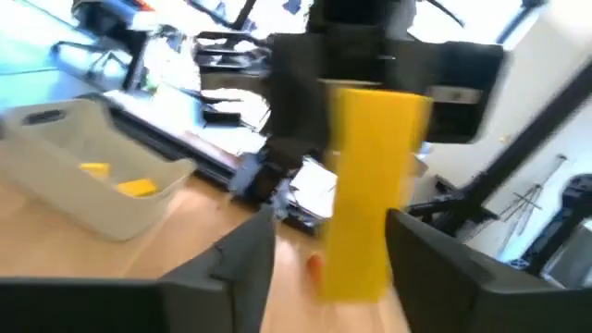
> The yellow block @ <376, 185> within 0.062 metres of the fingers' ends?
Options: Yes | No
Yes
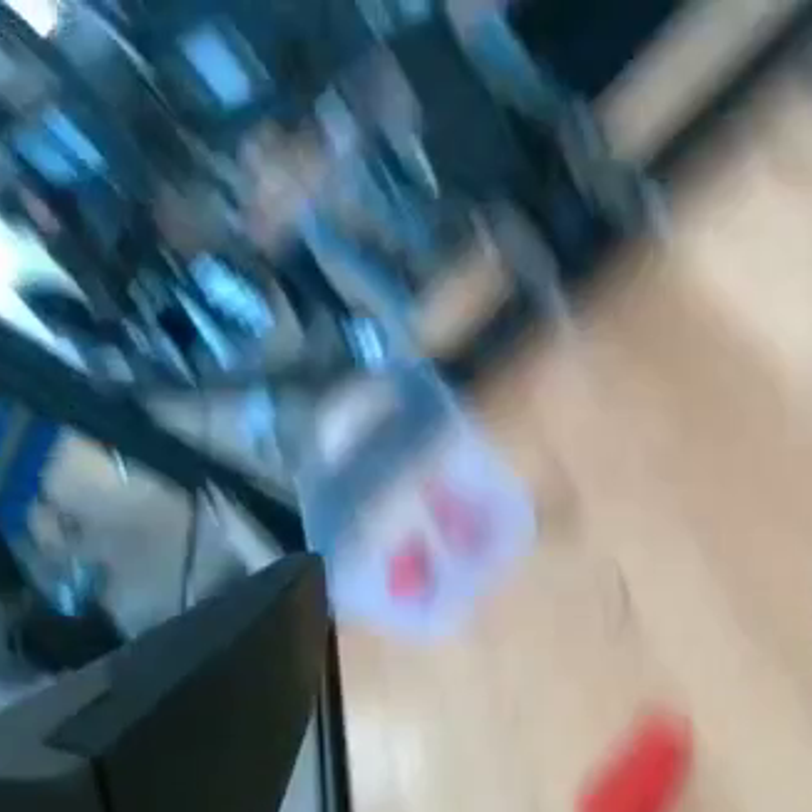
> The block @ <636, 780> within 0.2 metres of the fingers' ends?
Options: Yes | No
No
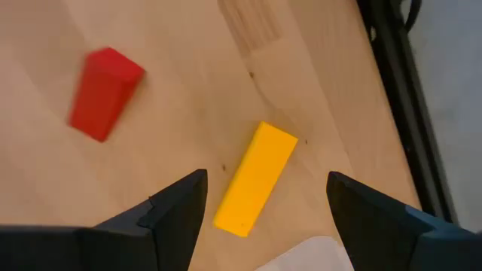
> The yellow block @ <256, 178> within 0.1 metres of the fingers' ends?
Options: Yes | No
Yes
